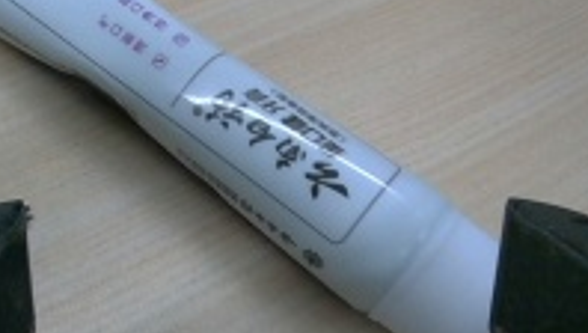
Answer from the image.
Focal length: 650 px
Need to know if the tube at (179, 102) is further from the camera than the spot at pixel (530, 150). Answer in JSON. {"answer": false}
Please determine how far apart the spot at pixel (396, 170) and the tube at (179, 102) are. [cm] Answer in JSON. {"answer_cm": 4.6}
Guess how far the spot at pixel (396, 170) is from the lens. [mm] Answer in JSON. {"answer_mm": 132}
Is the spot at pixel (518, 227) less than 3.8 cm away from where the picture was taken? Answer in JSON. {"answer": false}
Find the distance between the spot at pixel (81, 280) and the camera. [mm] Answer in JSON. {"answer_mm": 134}
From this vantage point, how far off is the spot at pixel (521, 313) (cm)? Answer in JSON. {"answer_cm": 9.3}
